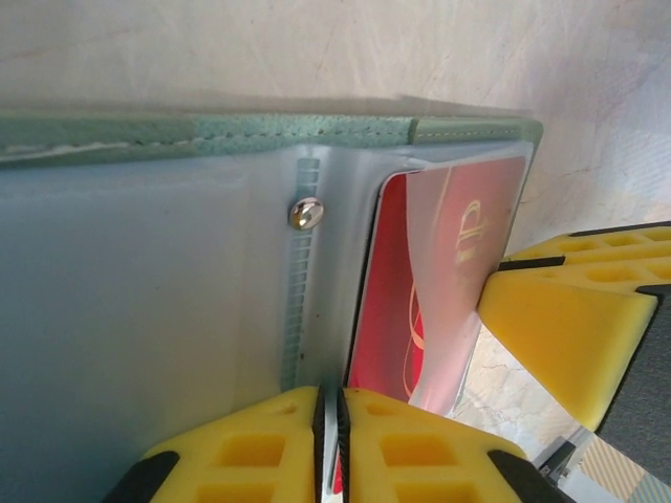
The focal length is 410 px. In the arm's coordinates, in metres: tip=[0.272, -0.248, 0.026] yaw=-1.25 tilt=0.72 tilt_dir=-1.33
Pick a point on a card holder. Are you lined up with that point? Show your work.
Card holder: pixel (157, 304)
Where the gripper would land, going straight down: (309, 387)
Gap right in the image ≈ -0.029 m
Gap up in the image ≈ 0.037 m
Image right, in the arm's axes = (cos(yaw), sin(yaw)) = (cos(-1.25), sin(-1.25)) = (0.315, -0.949)
Image up, in the arm's axes = (-sin(yaw), cos(yaw)) = (0.949, 0.315)
Move = gap right * image right + gap up * image up = -0.029 * (0.315, -0.949) + 0.037 * (0.949, 0.315) = (0.026, 0.039) m
New position = tip + move = (0.272, -0.248) + (0.026, 0.039) = (0.298, -0.209) m
Distance to move = sqrt(0.026^2 + 0.039^2) = 0.047 m
Lined up (within 0.02 m)? 0.047 >= 0.02, so no
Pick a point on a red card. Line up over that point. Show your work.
Red card: pixel (393, 304)
Where the gripper would land, going straight down: (309, 387)
Gap right in the image ≈ 0.021 m
Gap up in the image ≈ 0.017 m
Image right, in the arm's axes = (cos(yaw), sin(yaw)) = (cos(-1.25), sin(-1.25)) = (0.315, -0.949)
Image up, in the arm's axes = (-sin(yaw), cos(yaw)) = (0.949, 0.315)
Move = gap right * image right + gap up * image up = 0.021 * (0.315, -0.949) + 0.017 * (0.949, 0.315) = (0.023, -0.015) m
New position = tip + move = (0.272, -0.248) + (0.023, -0.015) = (0.295, -0.263) m
Distance to move = sqrt(0.023^2 + (-0.015)^2) = 0.027 m
Lined up already (within 0.02 m)? 0.027 >= 0.02, so no
